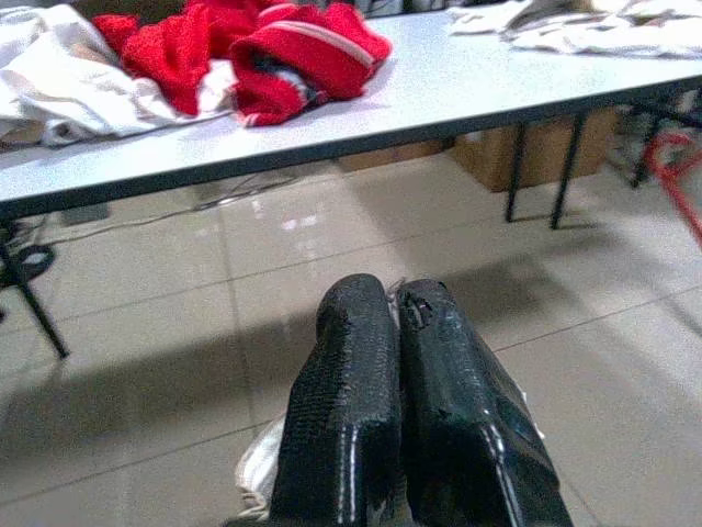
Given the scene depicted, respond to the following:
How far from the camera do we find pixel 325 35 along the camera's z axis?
0.49 m

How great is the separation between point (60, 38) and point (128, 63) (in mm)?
79

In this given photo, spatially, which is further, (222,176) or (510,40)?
(510,40)

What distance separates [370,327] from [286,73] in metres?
0.50

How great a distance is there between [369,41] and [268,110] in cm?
23.7

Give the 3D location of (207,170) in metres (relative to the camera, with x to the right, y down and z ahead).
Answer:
(-0.143, -0.089, 0.427)

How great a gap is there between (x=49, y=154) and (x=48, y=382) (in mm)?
922

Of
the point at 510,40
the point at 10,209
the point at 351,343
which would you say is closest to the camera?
the point at 351,343

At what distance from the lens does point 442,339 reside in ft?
0.23

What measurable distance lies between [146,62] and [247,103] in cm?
13.6

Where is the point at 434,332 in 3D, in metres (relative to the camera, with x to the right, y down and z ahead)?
(0.012, 0.011, 0.070)

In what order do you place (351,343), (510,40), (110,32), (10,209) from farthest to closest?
(510,40)
(110,32)
(10,209)
(351,343)

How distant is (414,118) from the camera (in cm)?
51.6

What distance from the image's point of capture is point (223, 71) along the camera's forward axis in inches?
22.61

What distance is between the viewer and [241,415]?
1.05 m

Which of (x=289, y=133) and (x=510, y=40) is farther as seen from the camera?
(x=510, y=40)

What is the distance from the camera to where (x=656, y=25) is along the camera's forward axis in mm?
702

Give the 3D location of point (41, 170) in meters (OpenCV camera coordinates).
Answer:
(-0.319, -0.094, 0.446)

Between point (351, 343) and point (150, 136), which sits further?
point (150, 136)

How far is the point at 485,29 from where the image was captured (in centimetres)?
89.1

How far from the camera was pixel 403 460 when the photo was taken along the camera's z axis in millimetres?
63

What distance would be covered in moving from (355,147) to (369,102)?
0.426ft

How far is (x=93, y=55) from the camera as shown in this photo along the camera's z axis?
22.16 inches
